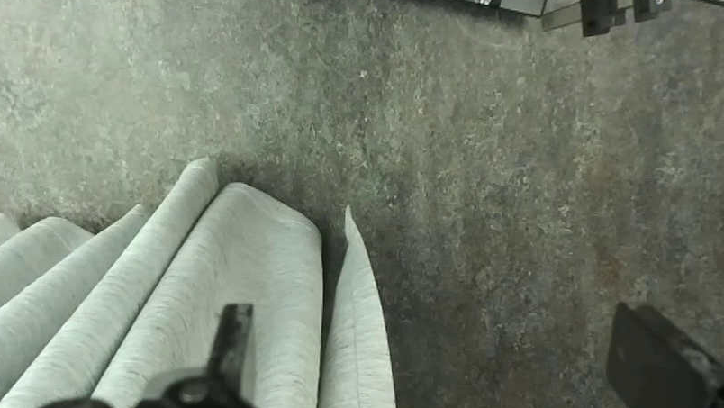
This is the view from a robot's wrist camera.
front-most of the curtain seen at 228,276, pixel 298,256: The curtain seen at 228,276
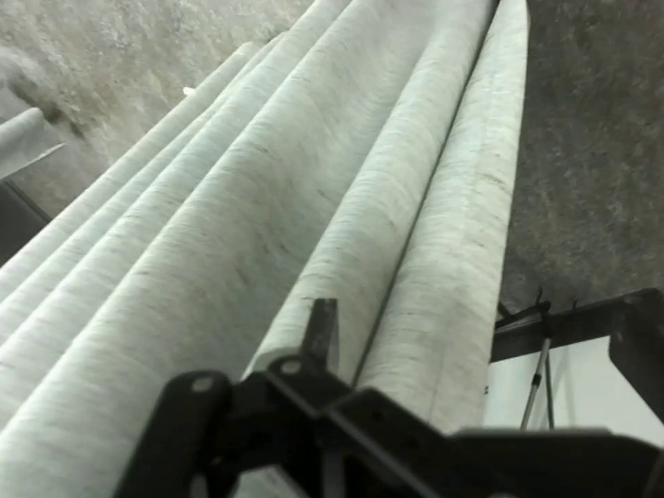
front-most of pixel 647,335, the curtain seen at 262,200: Pixel 647,335
